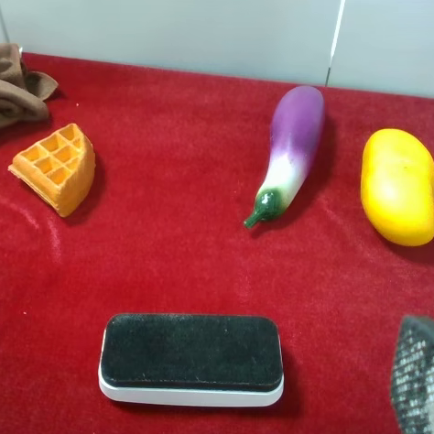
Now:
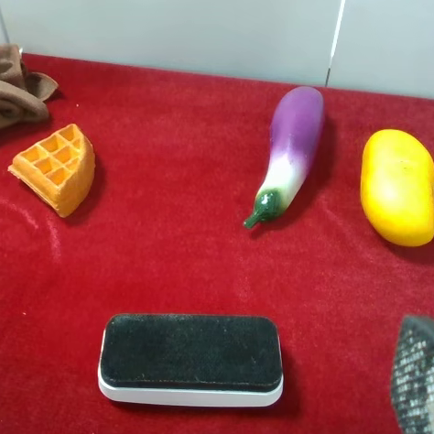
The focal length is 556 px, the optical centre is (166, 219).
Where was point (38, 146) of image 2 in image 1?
[39, 145]
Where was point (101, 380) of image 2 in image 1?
[101, 380]
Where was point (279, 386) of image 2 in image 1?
[280, 386]
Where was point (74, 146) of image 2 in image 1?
[74, 146]
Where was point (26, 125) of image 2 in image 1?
[26, 125]
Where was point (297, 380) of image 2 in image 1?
[297, 380]
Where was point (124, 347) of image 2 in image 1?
[125, 347]
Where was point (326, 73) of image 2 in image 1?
[326, 73]
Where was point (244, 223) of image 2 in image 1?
[244, 223]
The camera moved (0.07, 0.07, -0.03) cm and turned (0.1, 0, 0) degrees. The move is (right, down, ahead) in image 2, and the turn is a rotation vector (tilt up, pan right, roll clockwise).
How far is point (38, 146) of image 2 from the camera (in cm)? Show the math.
Same point in image 1: (39, 145)
Lens distortion: small
With the camera's turn undone = (39, 145) rotated by (-0.1, 0, 0) degrees = (39, 146)
Disparity in x = 39 - 38 = 1 px, too small to triangulate
Depth by eye ≈ 54.3 cm
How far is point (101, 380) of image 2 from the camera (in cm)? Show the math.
Same point in image 1: (101, 380)
Lens distortion: small
With the camera's turn undone = (101, 380) rotated by (-0.1, 0, 0) degrees = (101, 381)
Disparity in y = 381 - 380 = 1 px, too small to triangulate
Depth by eye ≈ 38.8 cm
